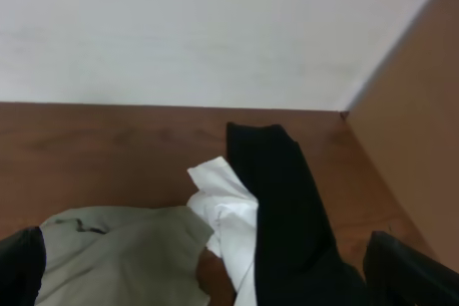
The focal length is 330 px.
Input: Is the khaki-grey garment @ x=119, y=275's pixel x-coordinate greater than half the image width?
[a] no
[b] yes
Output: [a]
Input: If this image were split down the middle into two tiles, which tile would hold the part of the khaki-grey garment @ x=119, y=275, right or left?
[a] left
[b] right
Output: [a]
